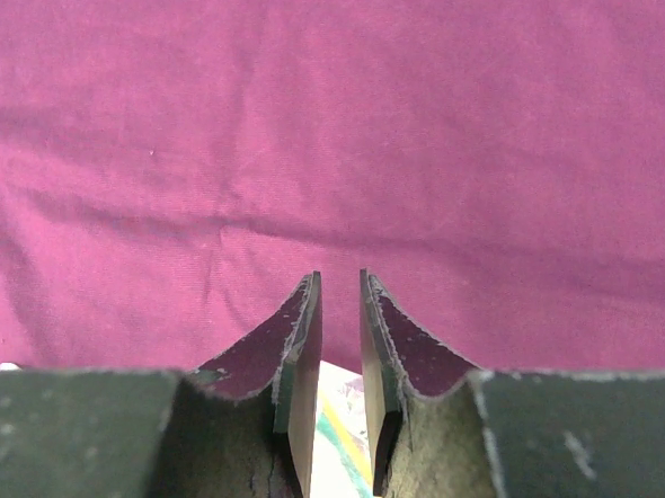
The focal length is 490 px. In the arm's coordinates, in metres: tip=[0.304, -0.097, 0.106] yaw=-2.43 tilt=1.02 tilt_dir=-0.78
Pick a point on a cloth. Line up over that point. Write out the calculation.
Cloth: at (176, 129)
Spot straight below the gripper: (367, 286)
Error right in the image ~ -0.105 m
Error up in the image ~ 0.087 m
Image right, in the arm's axes = (cos(yaw), sin(yaw)) = (cos(-2.43), sin(-2.43)) = (-0.757, -0.653)
Image up, in the arm's axes = (-sin(yaw), cos(yaw)) = (0.653, -0.757)
Move = error right * image right + error up * image up = -0.105 * (-0.757, -0.653) + 0.087 * (0.653, -0.757) = (0.136, 0.003) m
New position = tip + move = (0.304, -0.097) + (0.136, 0.003) = (0.440, -0.094) m
Length of the move = sqrt(0.136**2 + 0.003**2) = 0.136 m
Lined up before moving (within 0.02 m)? 0.136 >= 0.02, so no
